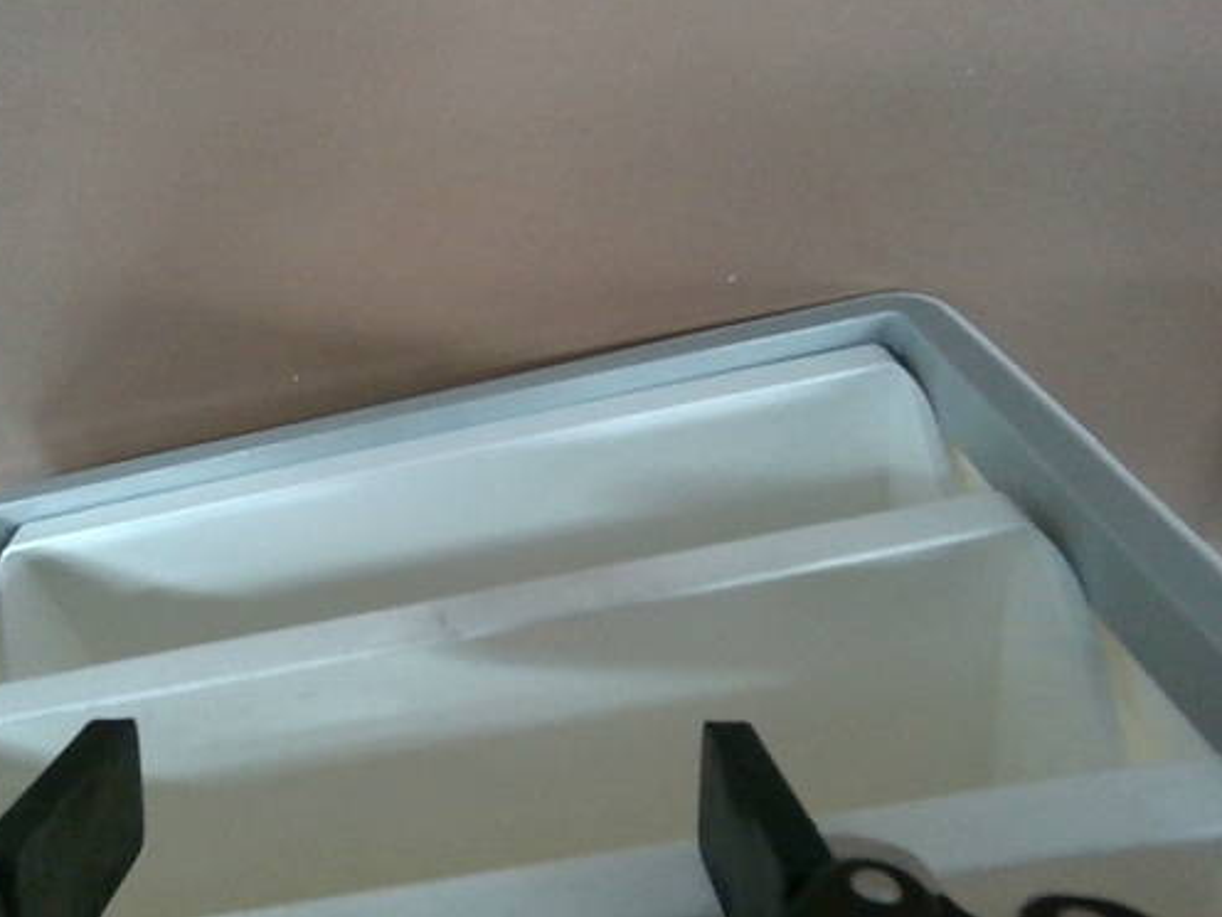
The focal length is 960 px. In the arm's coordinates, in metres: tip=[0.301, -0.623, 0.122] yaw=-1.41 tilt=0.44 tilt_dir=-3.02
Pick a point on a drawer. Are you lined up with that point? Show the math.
Drawer: pixel (501, 627)
Going straight down, the gripper lands at: (435, 622)
Offset right in the image ≈ 0.013 m
Offset up in the image ≈ 0.000 m
Image right, in the arm's axes = (cos(yaw), sin(yaw)) = (cos(-1.41), sin(-1.41)) = (0.160, -0.987)
Image up, in the arm's axes = (-sin(yaw), cos(yaw)) = (0.987, 0.160)
Move = offset right × image right + offset up × image up = 0.013 × (0.160, -0.987) + 0.000 × (0.987, 0.160) = (0.002, -0.013) m
Goal = tip + move = (0.301, -0.623) + (0.002, -0.013) = (0.303, -0.636) m
Length of the move = √(0.002² + (-0.013)²) = 0.013 m
Lined up (within 0.02 m)? 0.013 < 0.02, so yes
